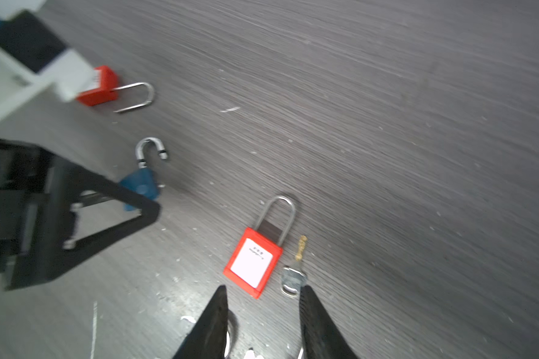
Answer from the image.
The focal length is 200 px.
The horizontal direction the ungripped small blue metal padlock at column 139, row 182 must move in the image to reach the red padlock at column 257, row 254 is right.
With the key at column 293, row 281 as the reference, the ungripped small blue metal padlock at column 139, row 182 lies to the left in the picture.
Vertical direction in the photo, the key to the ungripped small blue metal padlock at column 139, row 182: up.
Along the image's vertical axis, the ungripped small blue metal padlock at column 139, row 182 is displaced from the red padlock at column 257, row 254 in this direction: up.
